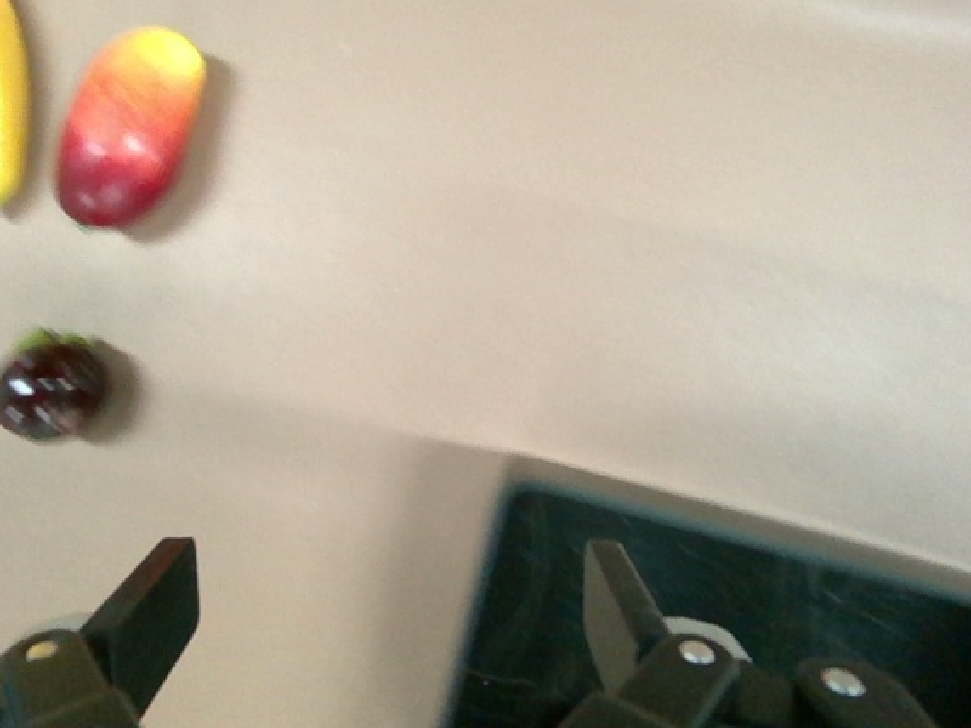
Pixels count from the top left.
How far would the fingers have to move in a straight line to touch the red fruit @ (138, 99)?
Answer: about 0.308 meters
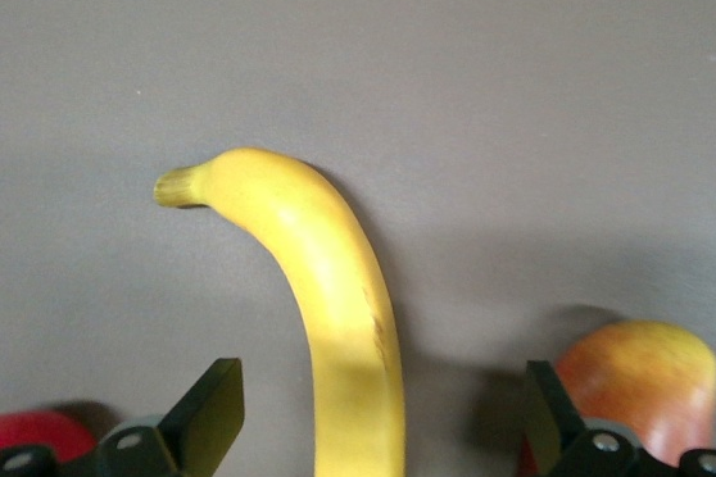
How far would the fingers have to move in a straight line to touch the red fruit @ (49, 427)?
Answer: about 0.151 meters
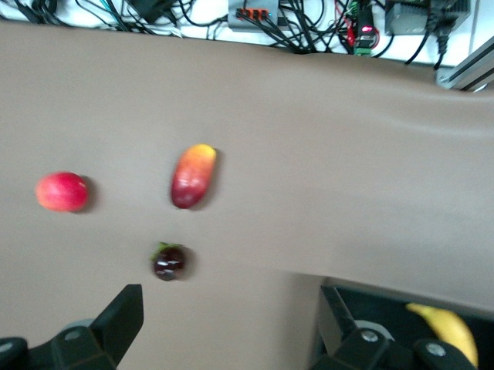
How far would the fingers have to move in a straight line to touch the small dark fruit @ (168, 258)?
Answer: about 0.370 meters
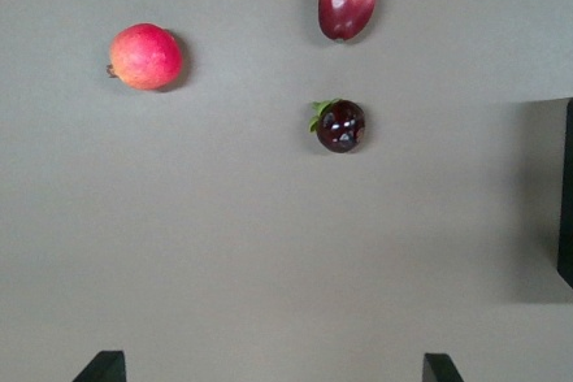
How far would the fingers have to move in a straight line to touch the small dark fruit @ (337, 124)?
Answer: about 0.429 meters
